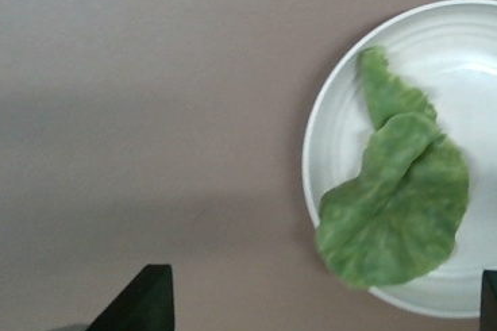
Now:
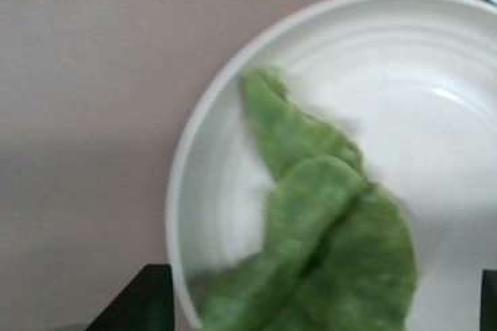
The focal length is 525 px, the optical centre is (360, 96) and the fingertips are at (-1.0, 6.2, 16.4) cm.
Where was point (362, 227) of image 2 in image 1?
[434, 164]
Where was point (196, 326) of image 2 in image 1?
[317, 224]
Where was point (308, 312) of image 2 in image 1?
[391, 221]
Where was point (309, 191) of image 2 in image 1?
[403, 136]
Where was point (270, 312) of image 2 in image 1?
[369, 218]
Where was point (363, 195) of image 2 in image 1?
[436, 142]
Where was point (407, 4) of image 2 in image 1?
[478, 9]
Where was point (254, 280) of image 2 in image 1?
[364, 194]
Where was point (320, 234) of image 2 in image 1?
[408, 166]
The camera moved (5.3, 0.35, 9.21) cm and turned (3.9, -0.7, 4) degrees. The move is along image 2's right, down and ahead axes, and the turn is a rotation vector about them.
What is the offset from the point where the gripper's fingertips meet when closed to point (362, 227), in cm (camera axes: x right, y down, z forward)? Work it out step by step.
Same point in image 1: (434, 164)
Lens distortion: small
With the camera's turn undone = (434, 164) rotated by (-3.9, 0.7, -4) degrees = (447, 195)
Shift in x = 447 - 362 = 85 px
Pixels from centre = 447 - 360 = 87 px
Depth = (focal length × move right - pixels from centre × move ahead) / shift = (525 × 5.3 - 87 × 9.21) / 85 = (2782.5 - 801.27) / 85 = 1981.23 / 85 = 23.3 cm
Right of the camera = (x - centre x) × depth / focal length = (362 - 360) × 23.3 / 525 = 0.1 cm
Down from the camera = (y - centre y) × depth / focal length = (227 - 96) × 23.3 / 525 = 5.8 cm
From the fingertips = (right, down, depth) - fingertips = (0.1, 5.8, 23.3) - (-1.0, 6.2, 16.4) = (1.1, -0.4, 6.9) cm
Would the fingertips close on that exact spot? no
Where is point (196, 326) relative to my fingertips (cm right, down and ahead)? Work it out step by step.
Same point in image 1: (317, 224)
Lens distortion: small
With the camera's turn undone = (317, 224) rotated by (-3.9, 0.7, -4) degrees = (333, 265)
Shift in x = 333 - 196 = 137 px
Pixels from centre = 333 - 360 = -27 px
Depth = (focal length × move right - pixels from centre × move ahead) / shift = (525 × 5.3 - (-27) × 9.21) / 137 = (2782.5 - (-248.67)) / 137 = 3031.17 / 137 = 22.1 cm
Right of the camera ≈ -7.0 cm
Down from the camera ≈ 9.8 cm
From the fingertips = (right, down, depth) - fingertips = (-7.0, 9.8, 22.1) - (-1.0, 6.2, 16.4) = (-6.0, 3.6, 5.7) cm
Would the fingertips close on that exact spot? no
